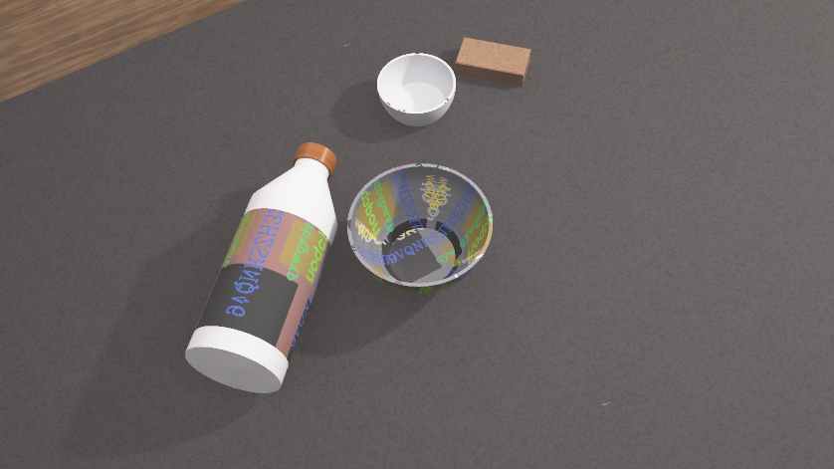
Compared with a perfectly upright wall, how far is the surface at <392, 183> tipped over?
17 degrees
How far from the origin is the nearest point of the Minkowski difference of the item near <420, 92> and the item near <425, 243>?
6.6cm
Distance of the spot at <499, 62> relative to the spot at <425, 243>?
17.6cm
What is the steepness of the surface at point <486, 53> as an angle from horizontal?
0 degrees
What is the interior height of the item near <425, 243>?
4.6cm
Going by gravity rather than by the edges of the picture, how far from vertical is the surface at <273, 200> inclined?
78 degrees
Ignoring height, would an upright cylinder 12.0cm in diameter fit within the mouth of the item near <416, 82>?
No
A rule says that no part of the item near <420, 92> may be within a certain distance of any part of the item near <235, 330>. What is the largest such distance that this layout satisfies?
6.6cm
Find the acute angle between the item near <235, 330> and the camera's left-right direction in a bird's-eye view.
75 degrees
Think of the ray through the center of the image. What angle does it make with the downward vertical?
32 degrees
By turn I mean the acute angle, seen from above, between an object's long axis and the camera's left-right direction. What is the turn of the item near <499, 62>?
15 degrees
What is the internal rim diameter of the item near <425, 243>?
9.6cm
